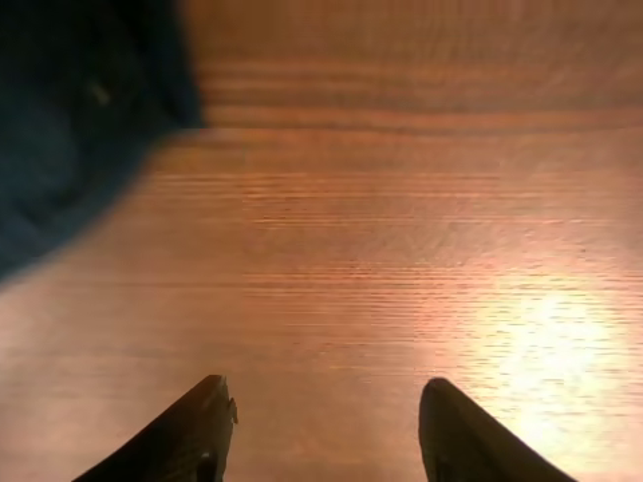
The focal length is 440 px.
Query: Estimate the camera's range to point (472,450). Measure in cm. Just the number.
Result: 6.5
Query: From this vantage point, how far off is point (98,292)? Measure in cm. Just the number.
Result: 22.3
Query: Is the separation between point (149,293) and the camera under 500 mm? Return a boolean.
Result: True
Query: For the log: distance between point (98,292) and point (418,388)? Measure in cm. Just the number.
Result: 17.4
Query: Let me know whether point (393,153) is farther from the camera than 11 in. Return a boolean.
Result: False
